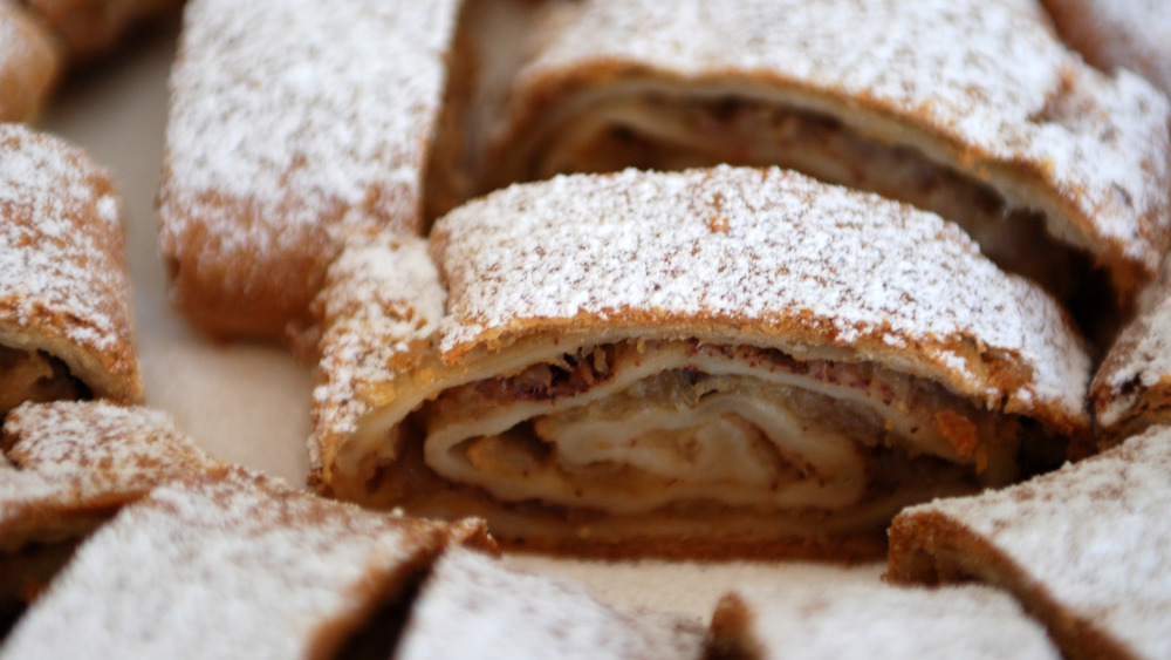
sensor-to-golden brown crust @ (673, 326) distance	16 cm
nearest pick (the cinnamon filling @ (710, 430), pixel (603, 158))	the cinnamon filling @ (710, 430)
est. distance the cinnamon filling @ (710, 430) to the golden brown crust @ (673, 326)	2 cm
